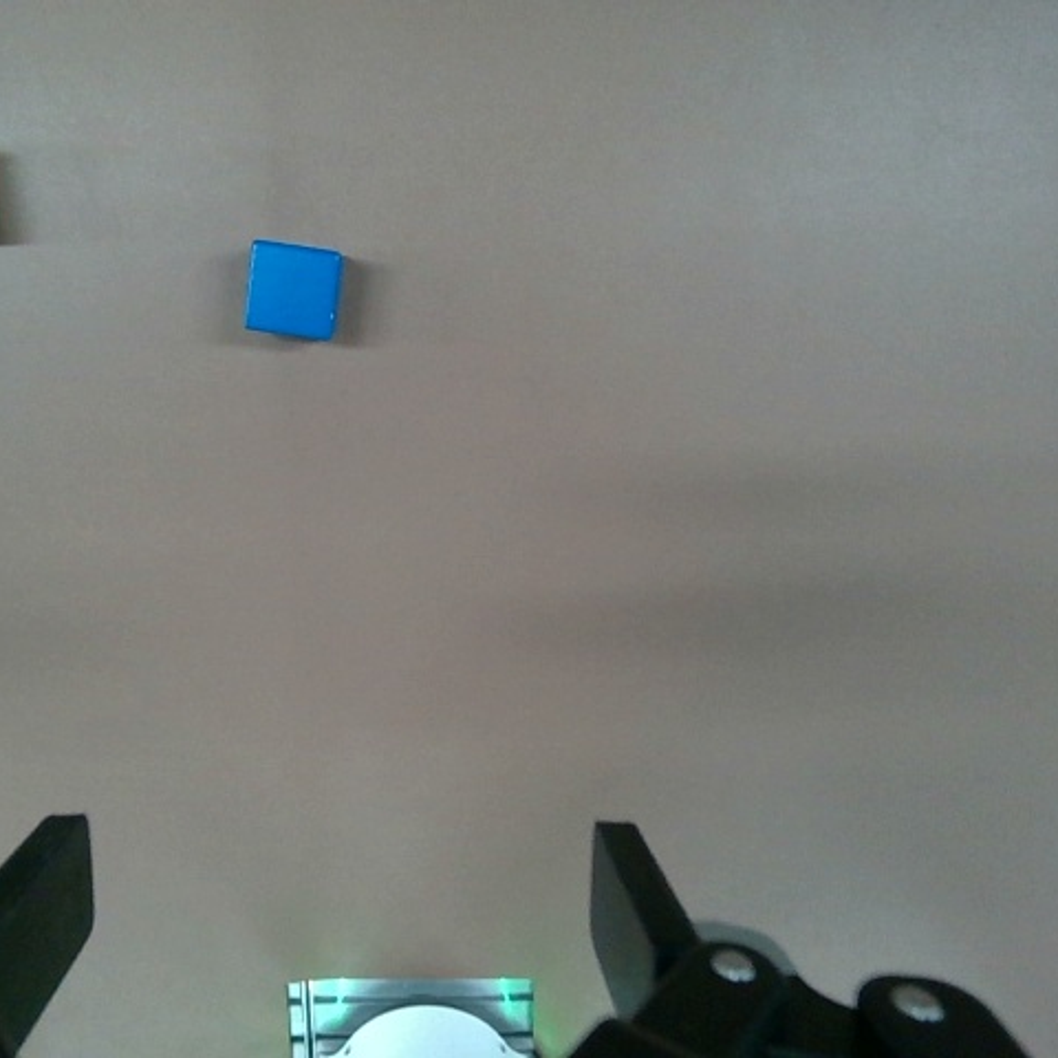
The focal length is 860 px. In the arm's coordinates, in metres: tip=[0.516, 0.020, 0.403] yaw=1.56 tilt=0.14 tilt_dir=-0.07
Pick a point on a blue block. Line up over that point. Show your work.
Blue block: at (296, 281)
Going straight down, the gripper lands at: (388, 464)
Offset right in the image ≈ -0.047 m
Offset up in the image ≈ 0.115 m
Image right, in the arm's axes = (cos(yaw), sin(yaw)) = (cos(1.56), sin(1.56)) = (0.011, 1.000)
Image up, in the arm's axes = (-sin(yaw), cos(yaw)) = (-1.000, 0.011)
Move = offset right × image right + offset up × image up = -0.047 × (0.011, 1.000) + 0.115 × (-1.000, 0.011) = (-0.116, -0.046) m
New position = tip + move = (0.516, 0.020) + (-0.116, -0.046) = (0.400, -0.026) m
Distance to move = √((-0.116)² + (-0.046)²) = 0.125 m
Lined up before the move (within 0.02 m)? 0.125 ≥ 0.02, so no
